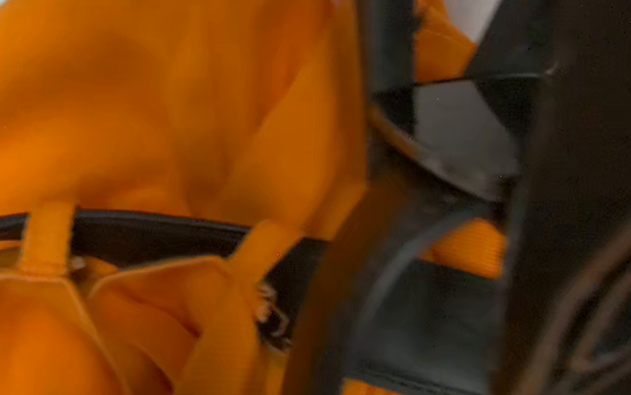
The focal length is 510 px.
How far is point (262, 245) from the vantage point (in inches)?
5.32

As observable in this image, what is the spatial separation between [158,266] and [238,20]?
0.232ft

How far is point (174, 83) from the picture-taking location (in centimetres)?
15.6

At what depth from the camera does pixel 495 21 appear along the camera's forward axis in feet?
0.36

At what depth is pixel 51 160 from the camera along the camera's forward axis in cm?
17.6

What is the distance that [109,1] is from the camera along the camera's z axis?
146 mm

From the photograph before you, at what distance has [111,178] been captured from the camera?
179 mm

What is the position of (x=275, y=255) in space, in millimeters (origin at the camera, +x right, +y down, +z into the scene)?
(-11, 13, 134)

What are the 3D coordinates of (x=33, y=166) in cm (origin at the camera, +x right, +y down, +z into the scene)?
(-10.1, -1.1, 17.7)

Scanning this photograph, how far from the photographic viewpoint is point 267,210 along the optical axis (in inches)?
5.74

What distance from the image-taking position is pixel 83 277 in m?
0.14

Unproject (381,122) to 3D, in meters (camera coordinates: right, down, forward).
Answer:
(0.012, -0.013, 0.091)

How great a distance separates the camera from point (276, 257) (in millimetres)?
134
